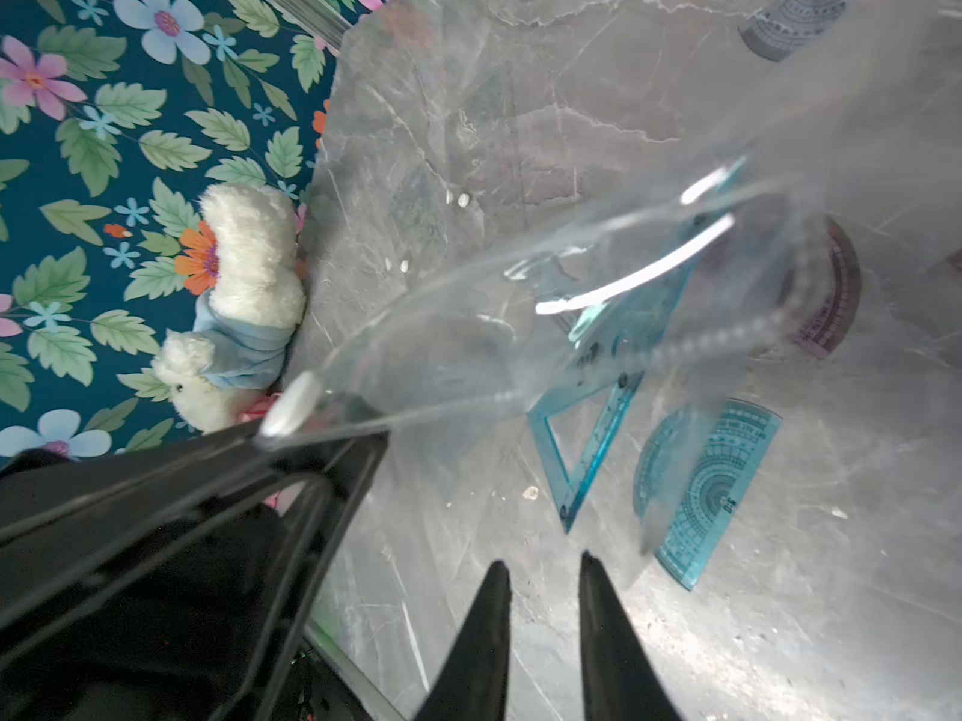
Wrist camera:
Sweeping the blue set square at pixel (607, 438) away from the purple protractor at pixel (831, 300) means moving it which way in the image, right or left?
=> left
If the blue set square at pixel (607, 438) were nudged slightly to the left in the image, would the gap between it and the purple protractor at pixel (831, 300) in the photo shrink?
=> no
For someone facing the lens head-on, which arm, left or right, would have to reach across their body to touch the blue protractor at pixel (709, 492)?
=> right
